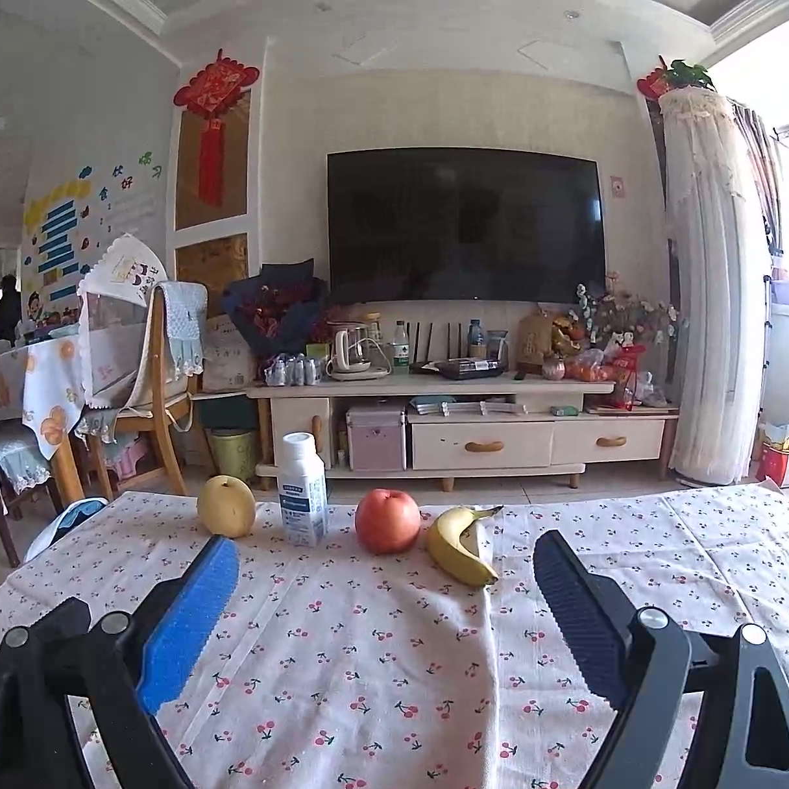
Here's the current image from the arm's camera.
[request] Is pulling the white plastic bottle located at column 301, row 490 to the left in the photo a way to move it away from the banana located at column 455, row 549?
[reply] Yes.
[request] If you sort the white plastic bottle located at column 301, row 490 and the large television located at column 465, row 228 by negative x ascending, which is at index 0, the white plastic bottle located at column 301, row 490 or the large television located at column 465, row 228?
[reply] The large television.
[request] Is there more horizontal room between the yellow pear located at column 226, row 507 and the right edge of the photo than between it and the left edge?
[reply] Yes.
[request] Which direction would be a mistaken instruction for sliding from the red apple located at column 387, row 521 over to the yellow pear located at column 226, row 507 in this image, left or right?
[reply] Right.
[request] If pixels are streamed from the bottom row upward, does the banana located at column 455, row 549 arrive before the large television located at column 465, row 228?
[reply] Yes.
